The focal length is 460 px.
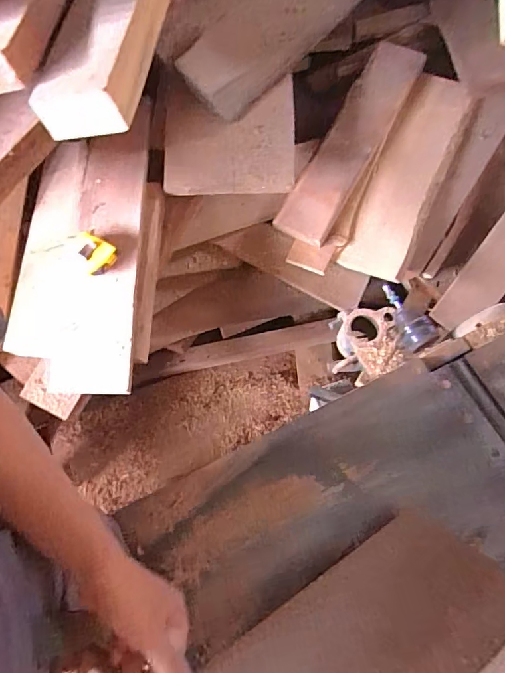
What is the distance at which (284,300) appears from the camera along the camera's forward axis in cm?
121.4

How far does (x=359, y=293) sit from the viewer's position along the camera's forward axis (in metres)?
1.126

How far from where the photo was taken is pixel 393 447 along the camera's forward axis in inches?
23.99

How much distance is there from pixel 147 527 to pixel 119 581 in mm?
141

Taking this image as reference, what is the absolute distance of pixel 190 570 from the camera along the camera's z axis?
0.536 metres

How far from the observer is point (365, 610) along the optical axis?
45.3 centimetres

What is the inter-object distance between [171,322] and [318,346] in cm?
41.9

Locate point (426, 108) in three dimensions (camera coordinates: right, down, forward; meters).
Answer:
(0.444, -0.581, 1.162)

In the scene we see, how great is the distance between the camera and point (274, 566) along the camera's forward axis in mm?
536

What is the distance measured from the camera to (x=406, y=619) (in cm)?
43.6

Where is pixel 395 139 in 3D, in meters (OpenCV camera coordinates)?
(0.356, -0.492, 1.137)

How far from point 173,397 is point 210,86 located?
769 mm

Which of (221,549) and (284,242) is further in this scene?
(284,242)

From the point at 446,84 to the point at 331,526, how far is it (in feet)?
3.770

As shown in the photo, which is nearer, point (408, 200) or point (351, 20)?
point (408, 200)

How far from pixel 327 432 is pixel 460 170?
34.69 inches

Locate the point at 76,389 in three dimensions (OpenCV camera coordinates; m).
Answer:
(-0.329, 0.099, 0.856)

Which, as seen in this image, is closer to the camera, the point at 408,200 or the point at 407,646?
the point at 407,646

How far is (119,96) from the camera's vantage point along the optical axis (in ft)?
2.279

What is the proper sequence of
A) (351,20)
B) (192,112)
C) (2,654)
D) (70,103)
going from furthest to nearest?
(351,20)
(192,112)
(70,103)
(2,654)

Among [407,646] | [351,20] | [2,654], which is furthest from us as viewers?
[351,20]

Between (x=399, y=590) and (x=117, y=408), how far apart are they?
0.934 m

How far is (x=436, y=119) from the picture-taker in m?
1.158
